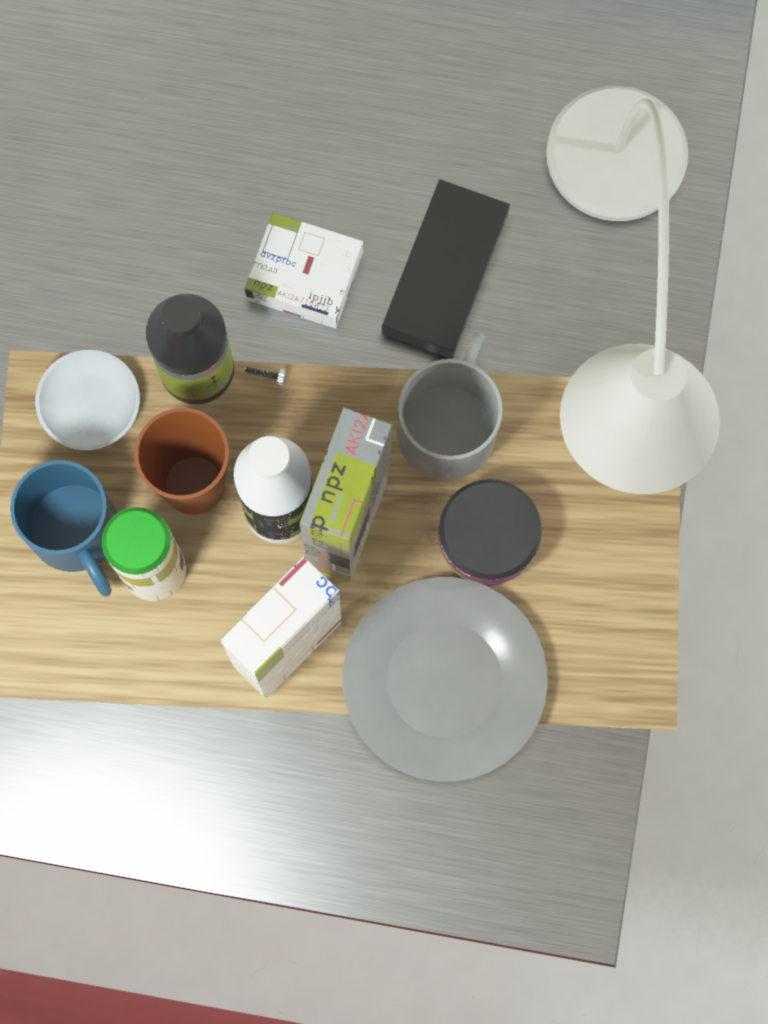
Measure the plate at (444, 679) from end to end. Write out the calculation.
Real size ≈ 16.8 cm
Endpoints: (444, 577), (444, 781)
Size in pixels = 781 - 577 = 204 px
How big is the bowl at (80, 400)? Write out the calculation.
Real size ≈ 8.6 cm
Endpoints: (36, 400), (138, 400)
Size in pixels = 138 - 36 = 102 px
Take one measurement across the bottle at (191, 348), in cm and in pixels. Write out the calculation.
Real size ≈ 6.1 cm
Endpoints: (153, 359), (227, 338)
Size in pixels = √((227 - 153)² + (359 - 338)²) = 77 px
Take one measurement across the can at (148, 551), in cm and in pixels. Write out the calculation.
Real size ≈ 5.1 cm
Endpoints: (114, 569), (174, 539)
Size in pixels = √((174 - 114)² + (569 - 539)²) = 67 px
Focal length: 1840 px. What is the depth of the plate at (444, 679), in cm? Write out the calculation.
Distance from the camera = focal length × real size / size in pixels = 1840 × 16.8 / 204 = 151.5 cm
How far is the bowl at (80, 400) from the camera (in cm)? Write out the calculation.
Distance from the camera = focal length × real size / size in pixels = 1840 × 8.6 / 102 = 155.1 cm
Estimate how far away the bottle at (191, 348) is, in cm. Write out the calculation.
Distance from the camera = focal length × real size / size in pixels = 1840 × 6.1 / 77 = 145.8 cm
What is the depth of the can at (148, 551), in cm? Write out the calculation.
Distance from the camera = focal length × real size / size in pixels = 1840 × 5.1 / 67 = 140.1 cm
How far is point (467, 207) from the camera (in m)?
1.582
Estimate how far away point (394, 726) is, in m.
1.504
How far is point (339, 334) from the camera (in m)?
1.582
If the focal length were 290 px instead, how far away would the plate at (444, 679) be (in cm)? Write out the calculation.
Distance from the camera = focal length × real size / size in pixels = 290 × 16.8 / 204 = 23.9 cm
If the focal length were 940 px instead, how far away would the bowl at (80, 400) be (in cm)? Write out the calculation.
Distance from the camera = focal length × real size / size in pixels = 940 × 8.6 / 102 = 79.3 cm
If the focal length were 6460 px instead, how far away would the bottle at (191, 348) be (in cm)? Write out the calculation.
Distance from the camera = focal length × real size / size in pixels = 6460 × 6.1 / 77 = 511.8 cm
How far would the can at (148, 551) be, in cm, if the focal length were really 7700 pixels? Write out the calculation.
Distance from the camera = focal length × real size / size in pixels = 7700 × 5.1 / 67 = 586.1 cm
